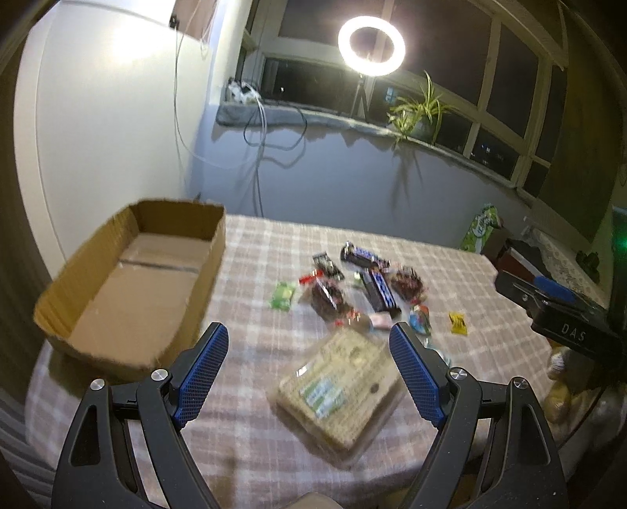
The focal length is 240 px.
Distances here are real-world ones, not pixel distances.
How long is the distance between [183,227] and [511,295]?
16.05 inches

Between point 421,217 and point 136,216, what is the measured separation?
3.061 ft

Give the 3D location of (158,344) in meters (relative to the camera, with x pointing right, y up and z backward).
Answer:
(-0.151, -0.085, -0.196)

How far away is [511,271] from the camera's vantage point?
2.403 ft

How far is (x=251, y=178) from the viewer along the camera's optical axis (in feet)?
2.53

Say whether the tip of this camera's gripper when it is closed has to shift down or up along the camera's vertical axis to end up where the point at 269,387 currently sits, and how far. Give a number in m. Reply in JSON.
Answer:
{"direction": "down", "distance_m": 0.080}

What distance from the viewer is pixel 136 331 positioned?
198 mm

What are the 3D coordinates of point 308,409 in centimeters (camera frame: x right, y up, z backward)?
(-0.1, -11.3, -15.7)

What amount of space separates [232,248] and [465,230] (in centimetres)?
102.1

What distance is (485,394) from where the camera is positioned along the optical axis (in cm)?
5.8

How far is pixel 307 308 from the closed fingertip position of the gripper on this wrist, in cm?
15.7

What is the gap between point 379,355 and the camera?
0.670ft

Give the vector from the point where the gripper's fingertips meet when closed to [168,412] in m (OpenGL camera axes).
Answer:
(-0.043, -0.013, 0.076)

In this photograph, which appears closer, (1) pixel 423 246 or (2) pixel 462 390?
(2) pixel 462 390

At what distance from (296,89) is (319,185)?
895mm

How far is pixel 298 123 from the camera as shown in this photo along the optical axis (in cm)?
66.7

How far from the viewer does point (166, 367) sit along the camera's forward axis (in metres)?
0.14

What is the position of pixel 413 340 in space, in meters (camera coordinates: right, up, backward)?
(0.046, -0.035, -0.095)

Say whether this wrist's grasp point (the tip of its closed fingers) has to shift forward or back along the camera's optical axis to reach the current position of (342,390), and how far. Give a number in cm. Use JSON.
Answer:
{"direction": "forward", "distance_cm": 4.2}

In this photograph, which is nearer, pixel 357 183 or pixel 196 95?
pixel 196 95

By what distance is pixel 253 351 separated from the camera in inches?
8.72

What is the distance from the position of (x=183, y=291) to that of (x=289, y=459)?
8.44 inches

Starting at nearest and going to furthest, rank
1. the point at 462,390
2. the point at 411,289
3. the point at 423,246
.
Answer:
the point at 462,390
the point at 411,289
the point at 423,246

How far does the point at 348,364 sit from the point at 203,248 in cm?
25.9

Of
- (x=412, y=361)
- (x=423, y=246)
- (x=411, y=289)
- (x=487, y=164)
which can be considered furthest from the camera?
(x=487, y=164)

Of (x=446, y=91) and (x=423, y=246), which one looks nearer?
(x=423, y=246)

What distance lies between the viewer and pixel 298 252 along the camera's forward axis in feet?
1.23
